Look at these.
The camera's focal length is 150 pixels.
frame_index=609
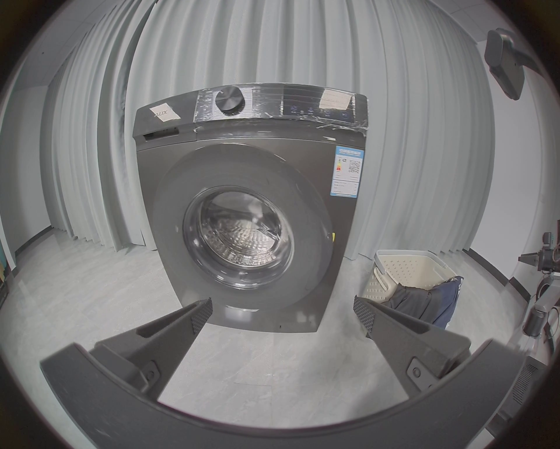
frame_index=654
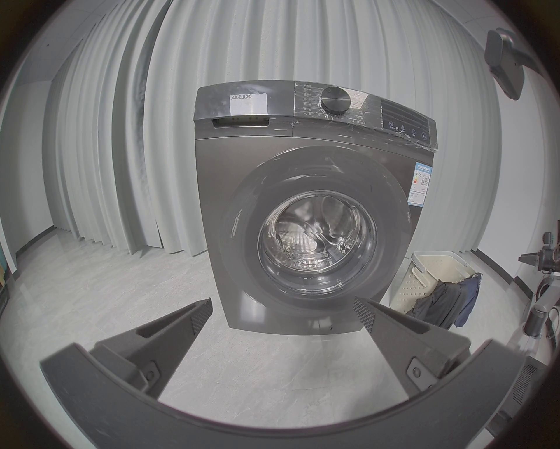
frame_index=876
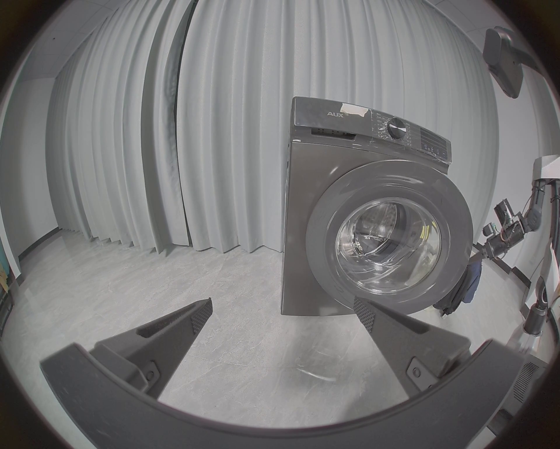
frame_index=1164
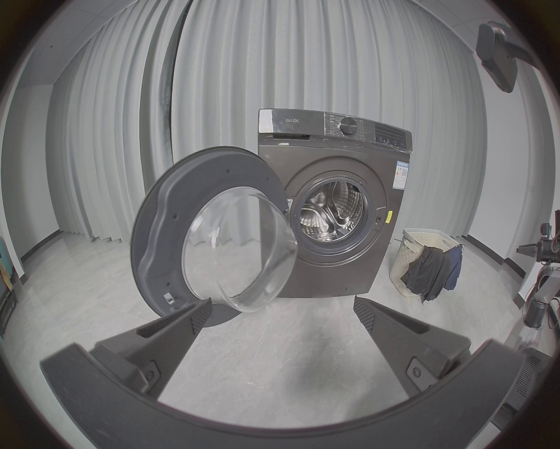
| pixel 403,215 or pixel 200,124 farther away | pixel 403,215 |
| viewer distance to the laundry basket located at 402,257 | 74 centimetres |
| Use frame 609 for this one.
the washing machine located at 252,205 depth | 37 centimetres |
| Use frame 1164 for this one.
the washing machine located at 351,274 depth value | 67 centimetres |
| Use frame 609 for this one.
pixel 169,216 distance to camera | 34 centimetres |
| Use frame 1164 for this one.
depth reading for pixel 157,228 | 20 centimetres |
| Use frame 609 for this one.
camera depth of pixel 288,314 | 50 centimetres |
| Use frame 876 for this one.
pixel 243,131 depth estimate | 78 centimetres |
